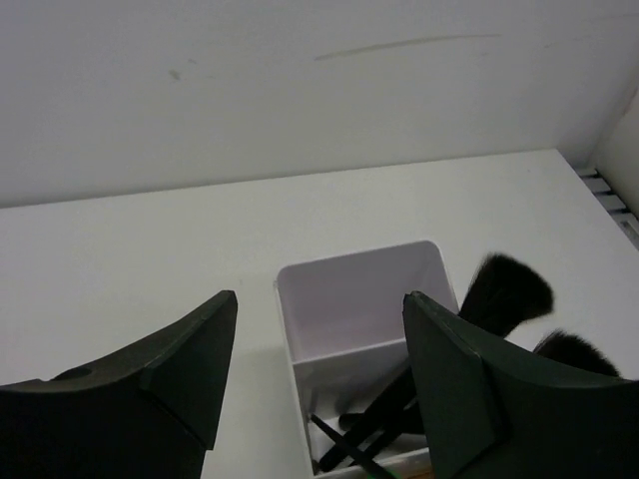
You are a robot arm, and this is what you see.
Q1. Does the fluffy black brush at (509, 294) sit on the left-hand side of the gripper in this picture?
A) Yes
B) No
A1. B

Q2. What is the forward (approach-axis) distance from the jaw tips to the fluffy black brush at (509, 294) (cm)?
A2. 1.8 cm

